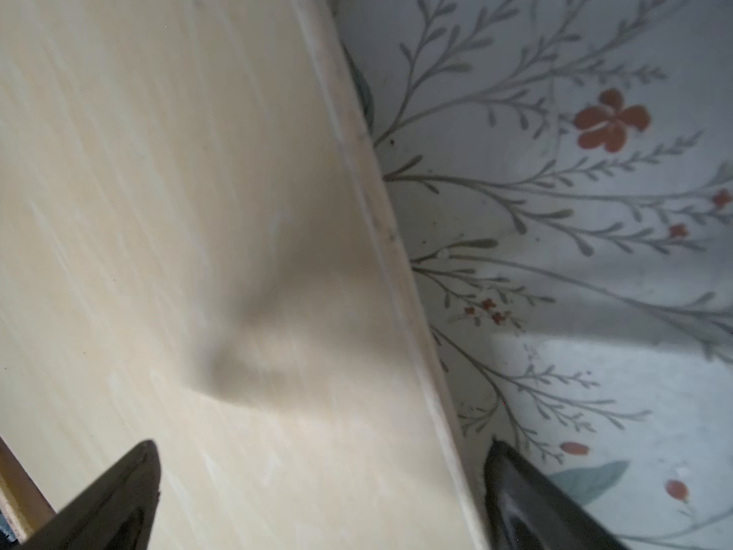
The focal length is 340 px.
<question>How far do I need to slide sideways to line up with the pale wooden board @ x=127, y=232? No need to be exact. Don't use digits.</question>
<answer>Left: five centimetres.</answer>
<question>How much does the wrist need to advance for the fingertips to be even with the pale wooden board @ x=127, y=232? No need to be exact. Don't use digits.</question>
<answer>Two centimetres.</answer>
